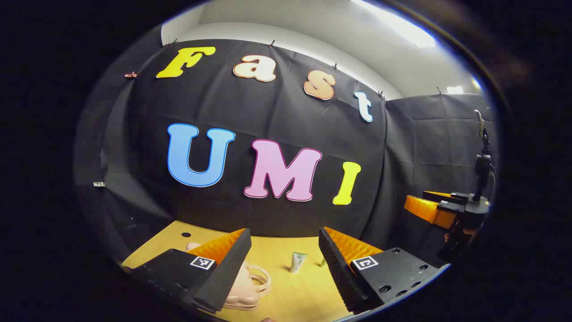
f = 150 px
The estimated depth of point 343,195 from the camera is 78.0 cm.
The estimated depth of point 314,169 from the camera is 70.8 cm.
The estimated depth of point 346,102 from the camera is 73.3 cm.
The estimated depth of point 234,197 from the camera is 63.6 cm.
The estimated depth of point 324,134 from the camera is 70.5 cm.
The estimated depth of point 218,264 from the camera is 6.5 cm.
